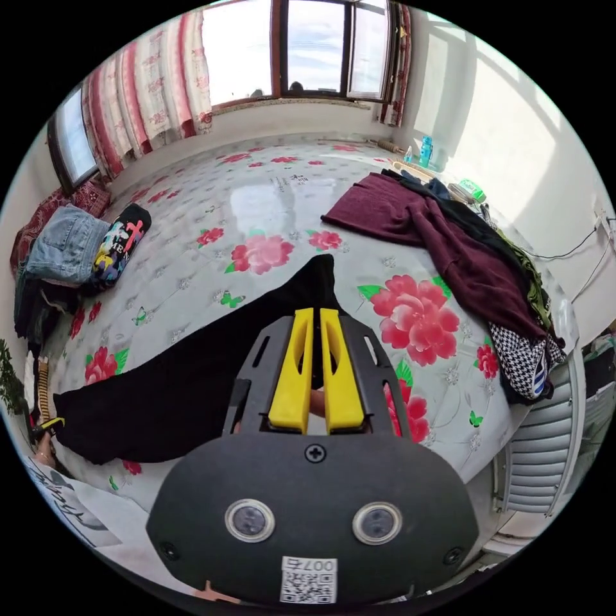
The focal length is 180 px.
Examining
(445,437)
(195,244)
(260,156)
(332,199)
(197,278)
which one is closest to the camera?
(445,437)

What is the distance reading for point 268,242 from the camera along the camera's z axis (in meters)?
0.503

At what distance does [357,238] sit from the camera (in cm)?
51.6

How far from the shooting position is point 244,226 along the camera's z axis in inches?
21.58

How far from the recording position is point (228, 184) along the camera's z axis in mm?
751

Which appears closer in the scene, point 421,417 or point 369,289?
point 421,417

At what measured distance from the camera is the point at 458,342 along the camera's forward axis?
349 millimetres

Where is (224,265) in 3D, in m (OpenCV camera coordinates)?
(-0.232, -0.131, 0.461)

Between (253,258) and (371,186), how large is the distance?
66.8cm

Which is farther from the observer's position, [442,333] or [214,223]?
[214,223]

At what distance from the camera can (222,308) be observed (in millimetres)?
395

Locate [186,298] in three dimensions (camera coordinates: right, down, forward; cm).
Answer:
(-31.8, -3.8, 41.1)

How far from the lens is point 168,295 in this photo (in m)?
0.417

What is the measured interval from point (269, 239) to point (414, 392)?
0.546 meters

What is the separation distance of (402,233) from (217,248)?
59.5cm

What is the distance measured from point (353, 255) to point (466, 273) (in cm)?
37.4

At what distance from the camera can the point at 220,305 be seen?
40.1 centimetres

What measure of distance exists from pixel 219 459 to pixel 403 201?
923 mm

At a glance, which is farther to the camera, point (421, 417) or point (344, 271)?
point (344, 271)

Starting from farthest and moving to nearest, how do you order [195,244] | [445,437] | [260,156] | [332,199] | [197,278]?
[260,156] → [332,199] → [195,244] → [197,278] → [445,437]

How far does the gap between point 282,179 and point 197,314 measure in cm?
75.9

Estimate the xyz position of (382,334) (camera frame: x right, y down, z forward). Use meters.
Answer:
(0.159, 0.046, 0.366)

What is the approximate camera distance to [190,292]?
0.421m
